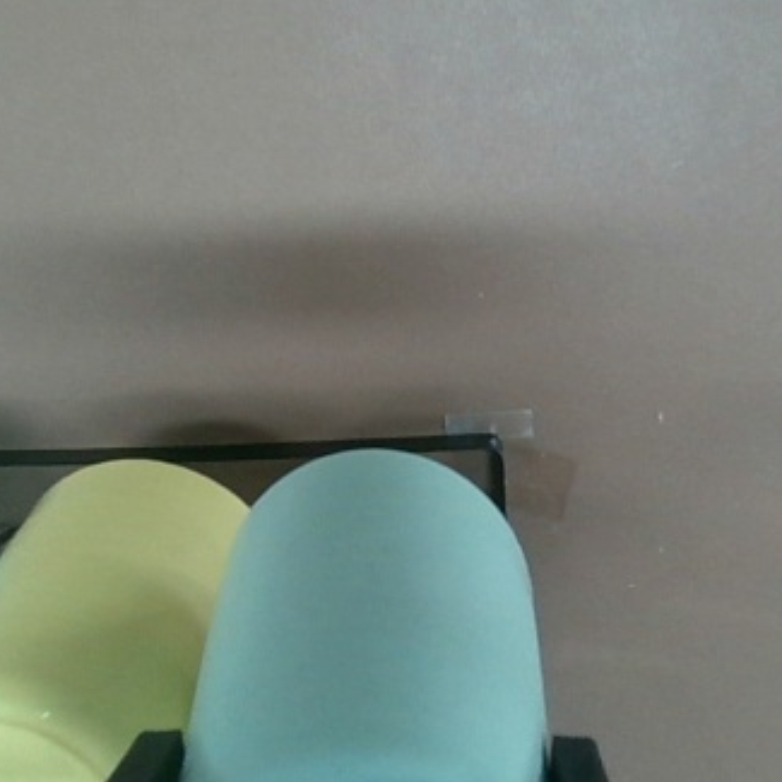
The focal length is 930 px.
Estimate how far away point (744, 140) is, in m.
0.29
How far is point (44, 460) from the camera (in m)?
0.33
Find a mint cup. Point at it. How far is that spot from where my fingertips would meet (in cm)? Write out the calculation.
Where the fingertips would meet: pixel (373, 780), depth ~ 16.4 cm
Mint cup: pixel (364, 706), depth ~ 13.8 cm
Forward = object depth - fingertip depth = 13.8 - 16.4 = -2.6 cm
Right of the fingertips ~ 0.0 cm
Down from the fingertips ~ -2.1 cm
Distance = sqrt(forward**2 + right**2 + down**2) = sqrt((-2.6)**2 + 0.0**2 + (-2.1)**2) = 3.3 cm
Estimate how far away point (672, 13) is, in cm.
28.2
